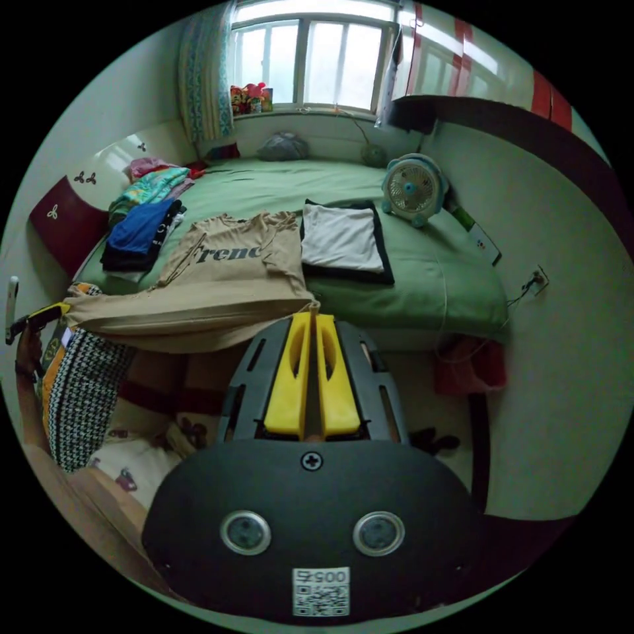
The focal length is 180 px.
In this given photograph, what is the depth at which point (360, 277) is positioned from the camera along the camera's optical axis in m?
0.516

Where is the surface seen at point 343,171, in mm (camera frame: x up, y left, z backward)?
(1115, -175, -1093)

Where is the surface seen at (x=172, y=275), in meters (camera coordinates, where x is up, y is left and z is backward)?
(0.166, 0.528, -0.524)

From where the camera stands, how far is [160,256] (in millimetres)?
563

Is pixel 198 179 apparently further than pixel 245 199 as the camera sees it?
Yes

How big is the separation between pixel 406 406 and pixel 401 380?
0.143 metres

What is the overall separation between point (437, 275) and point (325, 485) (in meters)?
0.696

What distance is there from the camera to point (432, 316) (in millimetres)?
523

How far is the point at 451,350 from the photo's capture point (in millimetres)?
760

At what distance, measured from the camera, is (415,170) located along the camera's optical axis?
56.7 cm

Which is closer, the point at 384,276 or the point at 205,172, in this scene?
the point at 384,276

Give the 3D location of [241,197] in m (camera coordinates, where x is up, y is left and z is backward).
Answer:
(0.648, 0.405, -0.779)

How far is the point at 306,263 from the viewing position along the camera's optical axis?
1.654ft

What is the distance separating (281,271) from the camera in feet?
1.634

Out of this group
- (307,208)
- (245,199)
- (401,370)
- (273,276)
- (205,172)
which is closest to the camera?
(273,276)

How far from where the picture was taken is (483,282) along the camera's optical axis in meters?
0.557

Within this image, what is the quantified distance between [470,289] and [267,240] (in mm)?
757

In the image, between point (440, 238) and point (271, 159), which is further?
point (271, 159)

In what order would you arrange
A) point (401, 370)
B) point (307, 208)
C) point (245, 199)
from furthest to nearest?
point (401, 370)
point (245, 199)
point (307, 208)

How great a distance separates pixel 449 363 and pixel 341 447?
0.963 metres

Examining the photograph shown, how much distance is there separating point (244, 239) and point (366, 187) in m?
0.830

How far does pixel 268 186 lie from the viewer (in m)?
0.861

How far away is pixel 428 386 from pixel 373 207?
0.933 meters
